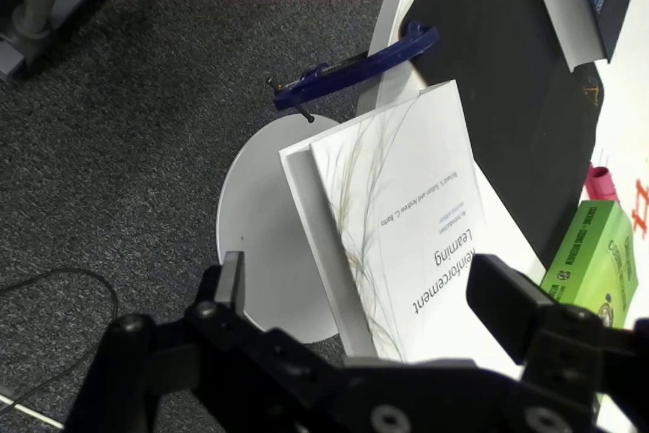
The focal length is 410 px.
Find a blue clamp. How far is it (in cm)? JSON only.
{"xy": [324, 80], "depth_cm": 37.2}
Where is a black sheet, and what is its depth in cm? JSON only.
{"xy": [532, 103], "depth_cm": 52.2}
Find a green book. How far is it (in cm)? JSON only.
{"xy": [591, 278], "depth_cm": 52.0}
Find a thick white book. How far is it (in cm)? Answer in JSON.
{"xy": [393, 157], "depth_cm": 30.2}
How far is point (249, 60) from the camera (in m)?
1.136
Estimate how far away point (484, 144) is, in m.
0.452
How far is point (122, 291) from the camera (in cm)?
93.4
